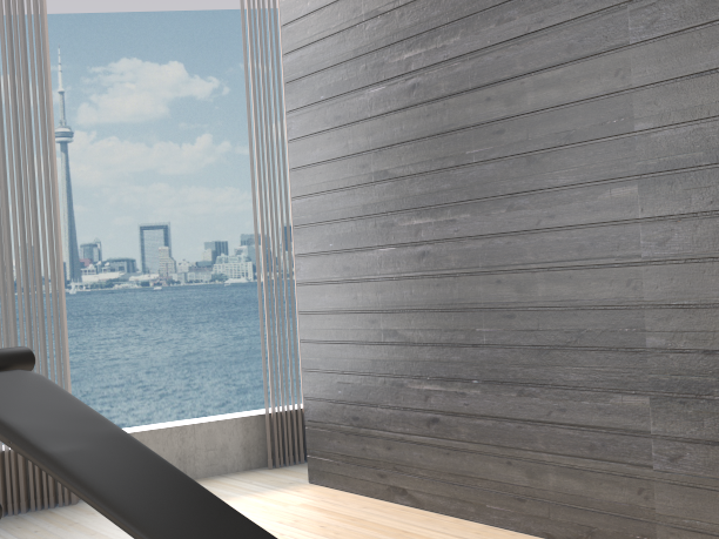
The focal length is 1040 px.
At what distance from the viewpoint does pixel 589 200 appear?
315 cm

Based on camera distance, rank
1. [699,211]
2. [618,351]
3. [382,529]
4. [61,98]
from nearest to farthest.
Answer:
[699,211]
[618,351]
[382,529]
[61,98]

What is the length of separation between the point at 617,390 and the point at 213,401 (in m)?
31.2

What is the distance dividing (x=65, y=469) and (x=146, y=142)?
31.9 meters

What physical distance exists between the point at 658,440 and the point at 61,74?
108ft

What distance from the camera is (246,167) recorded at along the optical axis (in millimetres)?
33745

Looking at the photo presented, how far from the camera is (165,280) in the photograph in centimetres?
3353

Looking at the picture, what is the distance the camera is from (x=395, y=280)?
13.2 feet

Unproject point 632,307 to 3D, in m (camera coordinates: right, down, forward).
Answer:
(0.81, 0.11, 3.03)

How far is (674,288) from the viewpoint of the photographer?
9.47 ft

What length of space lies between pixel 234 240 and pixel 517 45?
30637 millimetres

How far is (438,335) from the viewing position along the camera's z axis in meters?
3.80

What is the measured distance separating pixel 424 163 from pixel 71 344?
31.0 metres

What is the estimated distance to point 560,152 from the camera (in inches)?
128

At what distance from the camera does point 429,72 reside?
378 cm

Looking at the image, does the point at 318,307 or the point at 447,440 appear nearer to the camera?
the point at 447,440

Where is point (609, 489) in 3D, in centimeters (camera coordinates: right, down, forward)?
(76, 67, 312)

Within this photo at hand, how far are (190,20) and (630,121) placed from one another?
32192 millimetres

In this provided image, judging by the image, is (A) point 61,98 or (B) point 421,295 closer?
(B) point 421,295

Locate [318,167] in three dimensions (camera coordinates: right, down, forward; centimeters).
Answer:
(-17, -43, 444)

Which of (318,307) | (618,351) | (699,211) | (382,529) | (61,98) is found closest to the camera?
(699,211)

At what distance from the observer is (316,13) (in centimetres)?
440

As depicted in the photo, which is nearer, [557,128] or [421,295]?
[557,128]
